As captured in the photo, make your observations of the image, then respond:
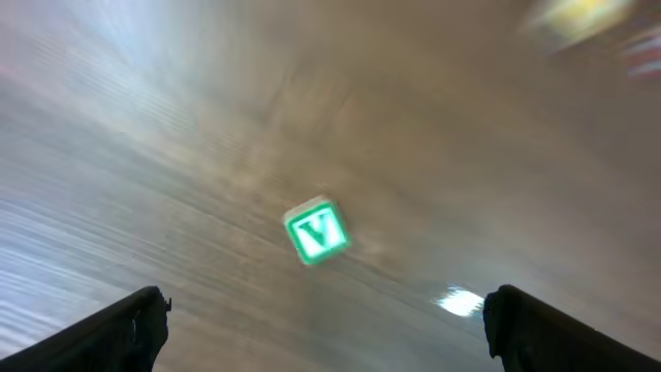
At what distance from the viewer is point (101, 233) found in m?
0.206

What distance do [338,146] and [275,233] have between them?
0.233 feet

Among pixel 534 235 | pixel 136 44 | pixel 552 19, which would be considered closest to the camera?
pixel 136 44

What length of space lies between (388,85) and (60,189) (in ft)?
0.709

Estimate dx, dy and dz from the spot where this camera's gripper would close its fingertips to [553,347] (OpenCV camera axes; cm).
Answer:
(4.9, 0.1, -2.4)

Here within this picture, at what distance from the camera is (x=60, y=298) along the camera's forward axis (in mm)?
205

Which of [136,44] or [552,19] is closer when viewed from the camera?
[136,44]

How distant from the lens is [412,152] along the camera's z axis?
231 millimetres

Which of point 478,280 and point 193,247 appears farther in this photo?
point 478,280

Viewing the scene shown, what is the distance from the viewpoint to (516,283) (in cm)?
25.2

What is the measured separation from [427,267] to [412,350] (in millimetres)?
63

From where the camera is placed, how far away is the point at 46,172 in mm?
199

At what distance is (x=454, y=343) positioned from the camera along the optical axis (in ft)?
0.811

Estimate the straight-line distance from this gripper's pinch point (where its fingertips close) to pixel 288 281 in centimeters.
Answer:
13.6

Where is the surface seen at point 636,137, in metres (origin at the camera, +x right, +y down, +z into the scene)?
(0.239, -0.039, 0.259)

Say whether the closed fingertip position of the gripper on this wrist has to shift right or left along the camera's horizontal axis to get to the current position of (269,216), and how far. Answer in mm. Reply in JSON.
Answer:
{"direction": "left", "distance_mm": 40}

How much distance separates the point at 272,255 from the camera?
0.729ft

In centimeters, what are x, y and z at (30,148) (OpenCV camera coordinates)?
(-17.9, -2.3, 19.7)

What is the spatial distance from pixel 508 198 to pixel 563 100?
0.276 feet

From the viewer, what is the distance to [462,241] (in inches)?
9.52

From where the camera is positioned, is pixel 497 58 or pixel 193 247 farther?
pixel 497 58

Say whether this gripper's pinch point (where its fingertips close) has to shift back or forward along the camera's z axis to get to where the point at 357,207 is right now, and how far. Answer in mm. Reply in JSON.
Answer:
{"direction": "forward", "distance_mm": 133}

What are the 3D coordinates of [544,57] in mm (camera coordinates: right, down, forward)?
(156, -95, 242)

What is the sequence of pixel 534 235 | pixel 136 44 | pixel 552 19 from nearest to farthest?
1. pixel 136 44
2. pixel 552 19
3. pixel 534 235

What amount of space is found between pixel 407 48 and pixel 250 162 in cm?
13.0

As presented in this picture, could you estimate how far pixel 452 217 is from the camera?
23.9cm

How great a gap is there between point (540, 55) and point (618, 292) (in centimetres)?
19.9
